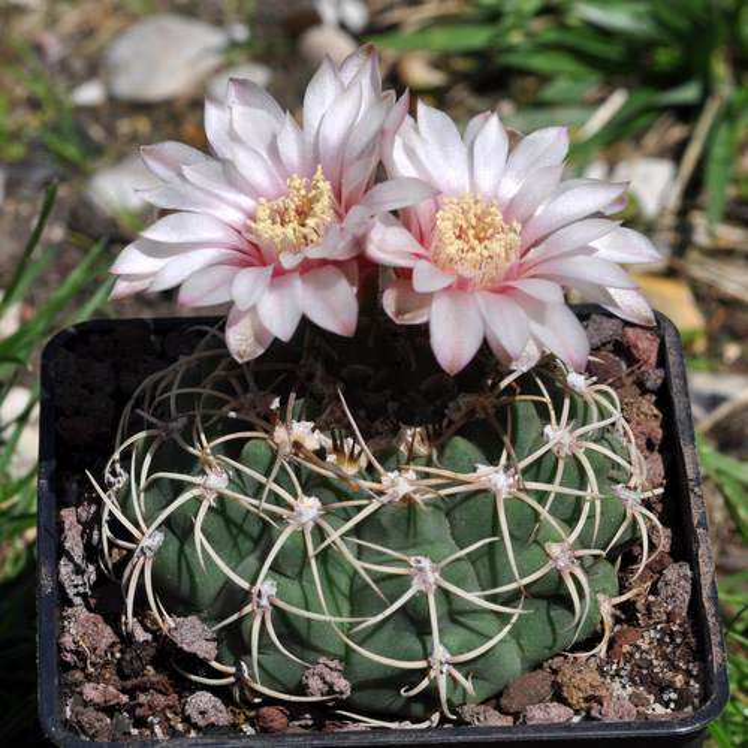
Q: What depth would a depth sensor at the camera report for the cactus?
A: 21.7 cm.
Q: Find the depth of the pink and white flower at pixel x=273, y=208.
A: 21.5 cm.
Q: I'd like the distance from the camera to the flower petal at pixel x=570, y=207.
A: 21.4 cm.
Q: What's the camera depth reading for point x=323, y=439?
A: 22.3 cm.
